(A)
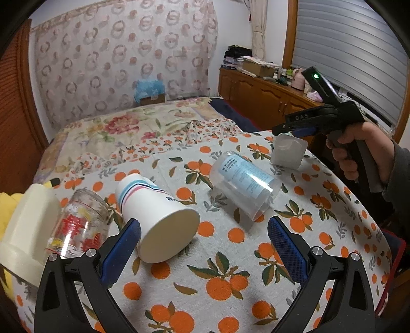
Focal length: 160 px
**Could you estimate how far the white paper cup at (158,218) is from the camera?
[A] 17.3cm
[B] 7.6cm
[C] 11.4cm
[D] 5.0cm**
[C] 11.4cm

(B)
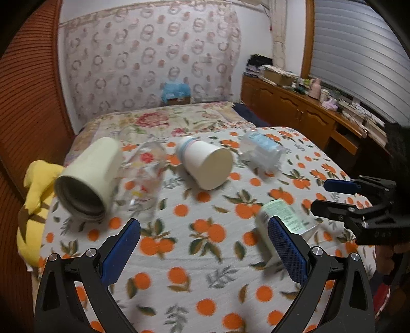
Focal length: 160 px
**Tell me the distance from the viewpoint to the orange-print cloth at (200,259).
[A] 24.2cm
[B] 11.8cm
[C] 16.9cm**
[C] 16.9cm

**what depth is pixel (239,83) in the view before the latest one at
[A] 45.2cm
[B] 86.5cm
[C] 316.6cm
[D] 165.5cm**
[D] 165.5cm

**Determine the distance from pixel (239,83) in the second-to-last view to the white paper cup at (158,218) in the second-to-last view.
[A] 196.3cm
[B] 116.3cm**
[A] 196.3cm

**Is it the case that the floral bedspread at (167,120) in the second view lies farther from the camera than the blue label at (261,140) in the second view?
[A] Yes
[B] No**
[A] Yes

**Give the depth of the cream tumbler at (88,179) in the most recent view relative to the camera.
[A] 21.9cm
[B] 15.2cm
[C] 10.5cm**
[B] 15.2cm

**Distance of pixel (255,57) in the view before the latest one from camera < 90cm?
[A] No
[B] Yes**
[A] No

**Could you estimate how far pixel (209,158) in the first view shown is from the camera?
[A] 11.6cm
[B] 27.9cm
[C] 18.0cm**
[B] 27.9cm

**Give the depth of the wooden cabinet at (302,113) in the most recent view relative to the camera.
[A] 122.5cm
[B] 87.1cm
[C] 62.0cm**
[A] 122.5cm

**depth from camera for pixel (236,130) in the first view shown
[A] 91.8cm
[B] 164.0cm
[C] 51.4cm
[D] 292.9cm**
[A] 91.8cm

